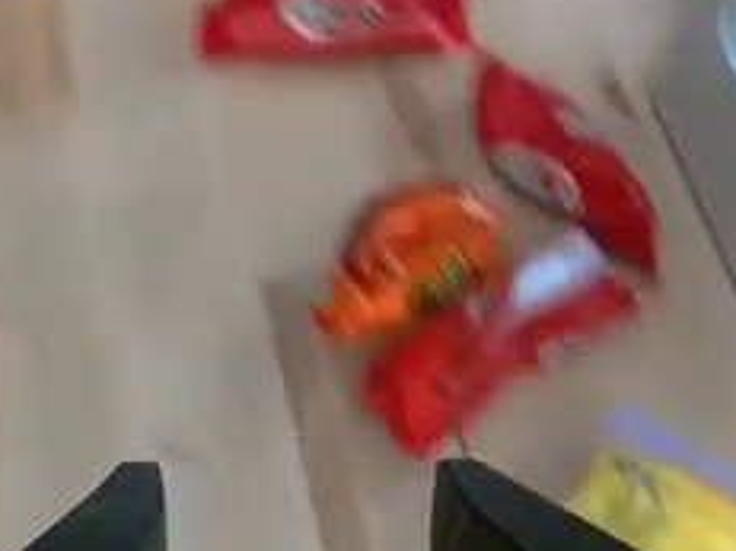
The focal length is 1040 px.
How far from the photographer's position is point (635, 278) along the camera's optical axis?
322 mm

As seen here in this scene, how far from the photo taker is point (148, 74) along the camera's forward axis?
34.2 centimetres

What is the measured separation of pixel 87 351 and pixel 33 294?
0.026 metres

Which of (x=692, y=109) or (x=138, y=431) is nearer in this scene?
(x=138, y=431)

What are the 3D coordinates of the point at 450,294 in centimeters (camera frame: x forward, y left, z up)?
(30.0, -2.2, -0.6)

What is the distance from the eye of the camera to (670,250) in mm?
328

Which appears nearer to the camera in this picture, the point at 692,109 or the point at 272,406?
the point at 272,406

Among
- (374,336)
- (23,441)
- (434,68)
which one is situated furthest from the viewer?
(434,68)

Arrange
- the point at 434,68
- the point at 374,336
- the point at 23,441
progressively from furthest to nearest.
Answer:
the point at 434,68 → the point at 374,336 → the point at 23,441

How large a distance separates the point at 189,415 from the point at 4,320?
0.063 meters

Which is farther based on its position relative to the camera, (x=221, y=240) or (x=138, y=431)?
(x=221, y=240)

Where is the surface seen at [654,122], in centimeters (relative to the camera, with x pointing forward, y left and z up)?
(35.0, -9.0, 4.8)

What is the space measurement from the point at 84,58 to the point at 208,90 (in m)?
0.044

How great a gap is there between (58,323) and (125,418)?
37 mm

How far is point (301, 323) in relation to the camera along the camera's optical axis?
30.6 cm

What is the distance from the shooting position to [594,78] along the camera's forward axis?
0.357 meters

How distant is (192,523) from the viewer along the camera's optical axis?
0.275 metres

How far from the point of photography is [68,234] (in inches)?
12.29

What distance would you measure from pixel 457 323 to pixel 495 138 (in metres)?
0.067

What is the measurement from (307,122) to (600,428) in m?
0.131

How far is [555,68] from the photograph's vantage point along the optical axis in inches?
14.04

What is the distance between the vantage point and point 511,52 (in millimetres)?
358

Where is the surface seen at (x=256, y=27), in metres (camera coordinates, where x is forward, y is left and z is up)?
(0.339, 0.037, 0.080)
